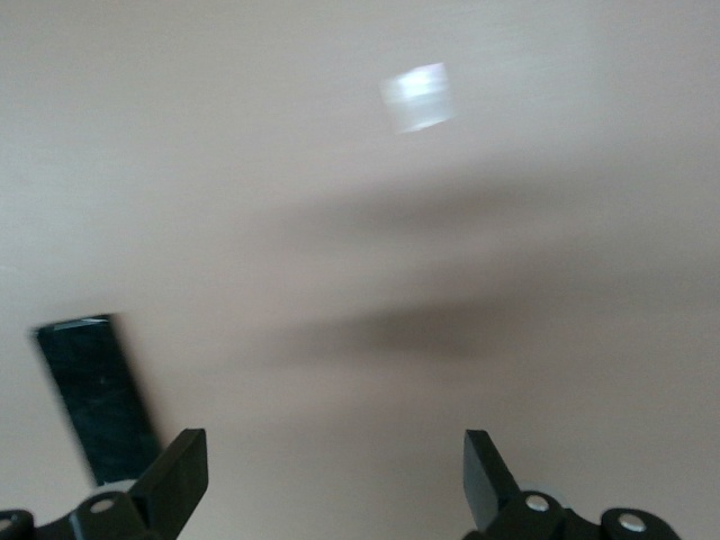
Operator: How far is the spot at x=232, y=312 from me, looking through this camera?
Robot: 30.6 centimetres
Operator: Find the depth of the spot at x=152, y=20.
Robot: 25.4 centimetres
Operator: Please verify whether the lens is less than 80 centimetres from the longer black phone at x=99, y=395. Yes or no?
Robot: yes
Operator: Give me the direct distance from the longer black phone at x=99, y=395 to the spot at x=152, y=20.
Robot: 27.3 centimetres
